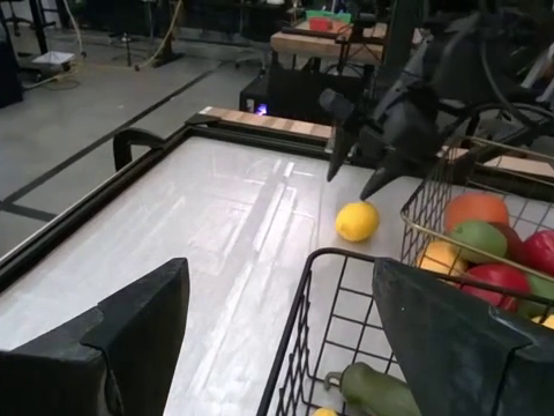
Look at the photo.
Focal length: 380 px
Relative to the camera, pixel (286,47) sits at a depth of 6.4 ft.
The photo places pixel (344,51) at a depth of 6.2 ft.
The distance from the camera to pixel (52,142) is 7.9 ft.
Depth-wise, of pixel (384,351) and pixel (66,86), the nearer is pixel (384,351).
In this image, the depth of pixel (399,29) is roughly 1.9 ft.
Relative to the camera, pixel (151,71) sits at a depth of 13.2 ft.
